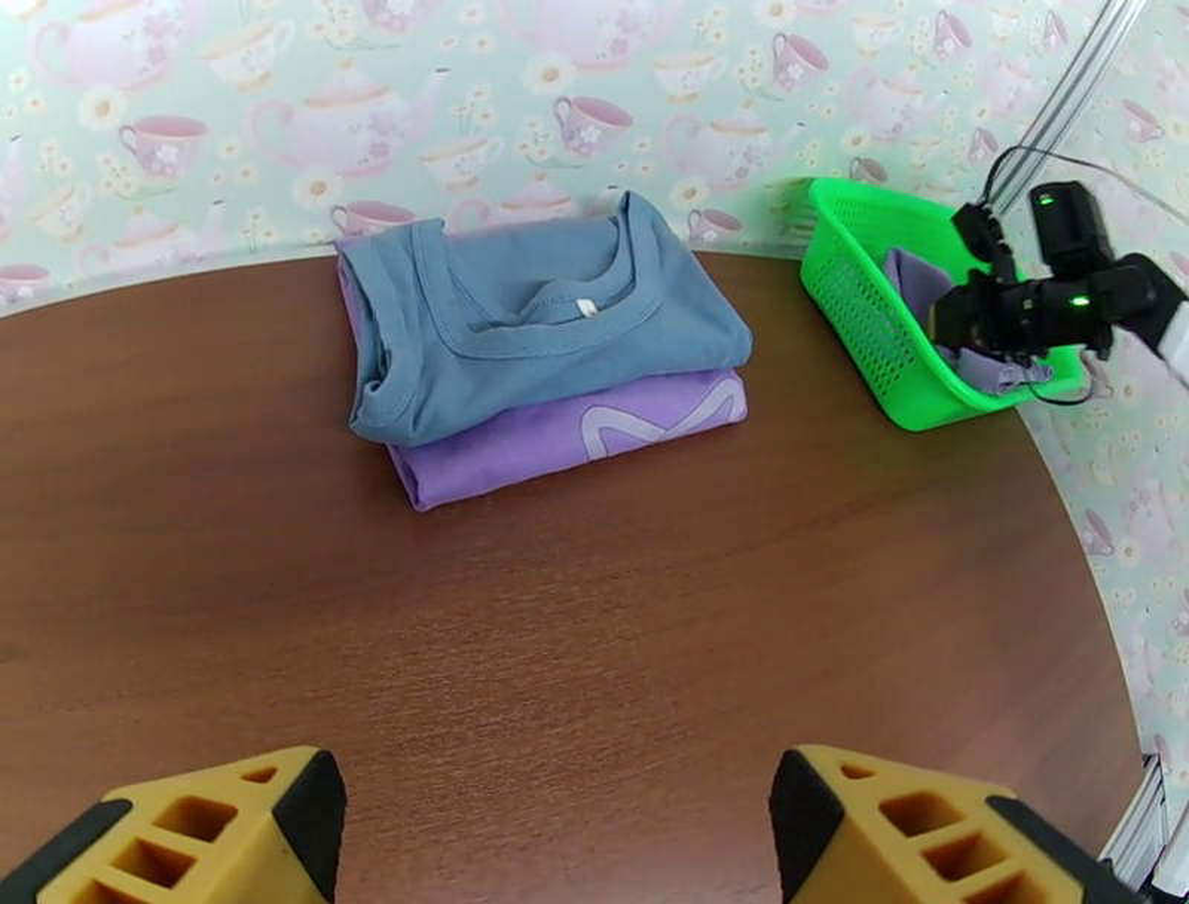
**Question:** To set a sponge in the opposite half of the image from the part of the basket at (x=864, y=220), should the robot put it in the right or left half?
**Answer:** left

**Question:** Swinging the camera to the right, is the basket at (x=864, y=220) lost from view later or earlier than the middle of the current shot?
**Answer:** later

